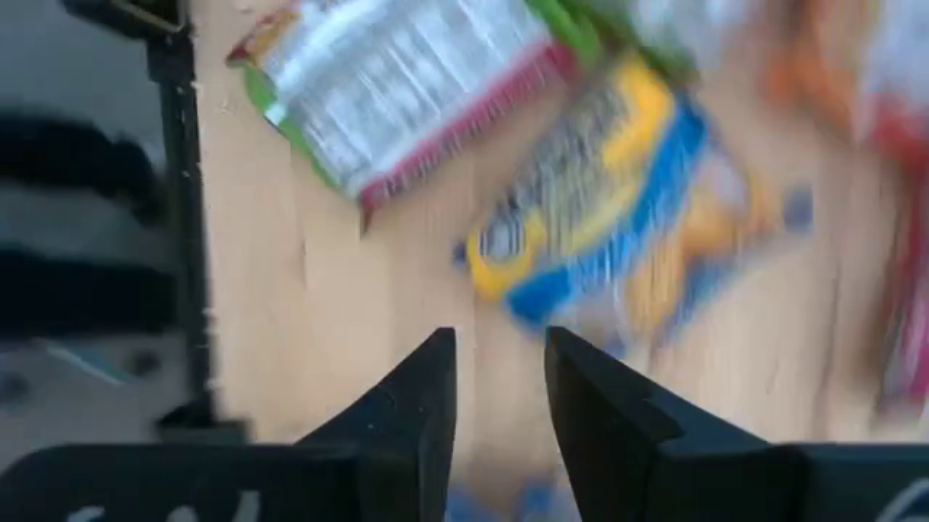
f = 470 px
Input: Is pulling the blue-and-yellow packet at [610, 218] to the right in the photo a way to move it away from the green-edged packet at [407, 80]?
Output: yes
Input: Which is horizontally closer to the image's left edge, the blue-and-yellow packet at [610, 218] or the green-edged packet at [407, 80]?
Output: the green-edged packet
